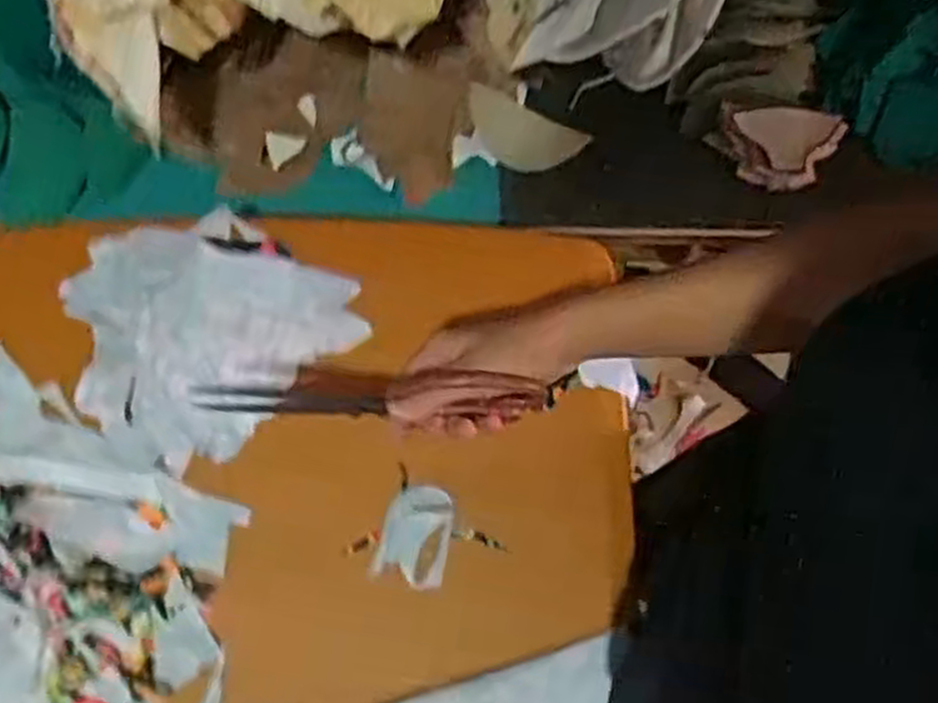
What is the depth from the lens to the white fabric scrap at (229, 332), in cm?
62.5
